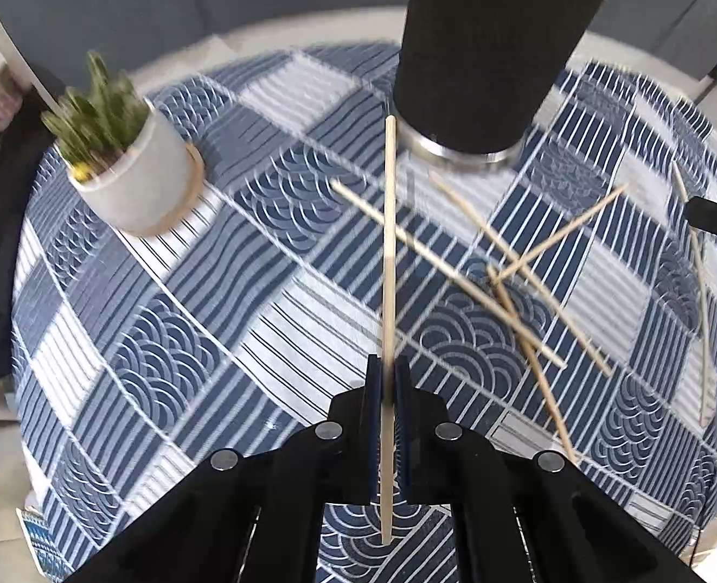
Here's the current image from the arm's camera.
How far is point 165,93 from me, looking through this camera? 9.4 inches
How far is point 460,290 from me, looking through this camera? 7.8 inches
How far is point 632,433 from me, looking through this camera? 6.7 inches
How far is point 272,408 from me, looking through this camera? 7.0 inches
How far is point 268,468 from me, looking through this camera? 2.9 inches
